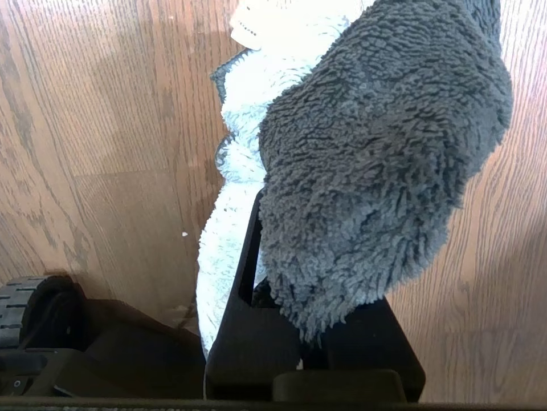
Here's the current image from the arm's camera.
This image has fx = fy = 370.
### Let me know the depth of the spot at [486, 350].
24.5 in

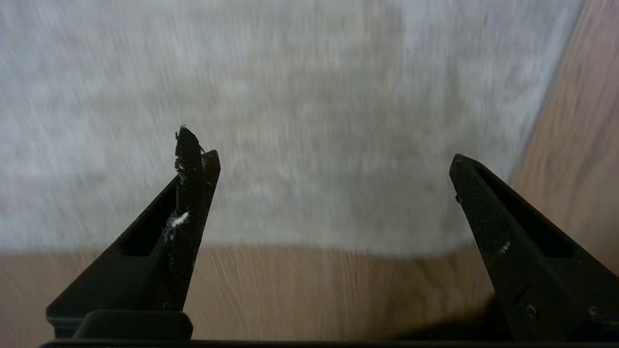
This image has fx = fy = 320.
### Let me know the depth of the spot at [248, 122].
13.8 in

